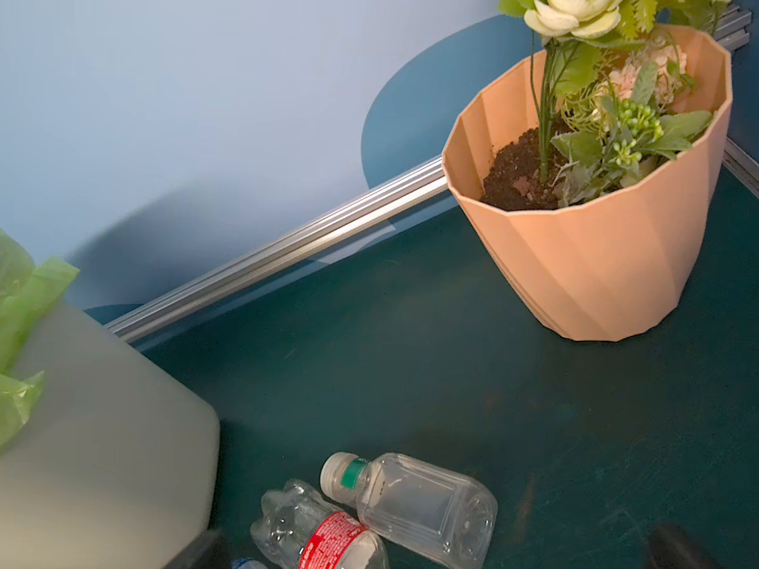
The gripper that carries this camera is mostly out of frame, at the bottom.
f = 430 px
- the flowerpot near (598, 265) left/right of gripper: Right
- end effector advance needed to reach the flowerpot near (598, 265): 8.2 in
